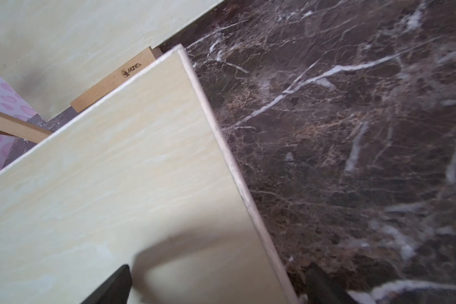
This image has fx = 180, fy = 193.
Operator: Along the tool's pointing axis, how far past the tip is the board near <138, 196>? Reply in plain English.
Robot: Ignoring sideways offset, the board near <138, 196> is ahead of the fingertips along the approach axis by 1.1 cm.
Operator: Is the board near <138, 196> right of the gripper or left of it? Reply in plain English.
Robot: Relative to the gripper, the board near <138, 196> is on the left.
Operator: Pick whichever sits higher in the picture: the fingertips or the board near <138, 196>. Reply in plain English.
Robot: In the picture, the board near <138, 196> appears higher than the fingertips.
